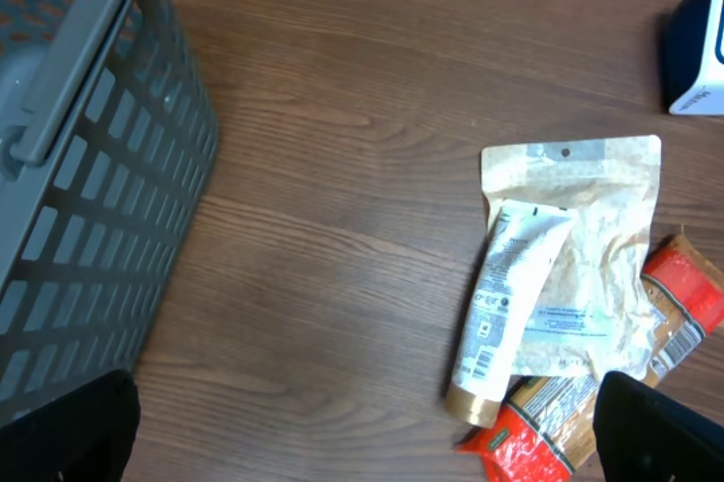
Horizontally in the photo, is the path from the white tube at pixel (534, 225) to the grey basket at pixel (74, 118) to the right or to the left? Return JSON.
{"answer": "left"}
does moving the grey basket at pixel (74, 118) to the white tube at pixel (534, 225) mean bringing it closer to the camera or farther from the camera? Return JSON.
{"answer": "farther"}
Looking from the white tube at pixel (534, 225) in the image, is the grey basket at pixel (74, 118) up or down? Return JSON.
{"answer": "up"}
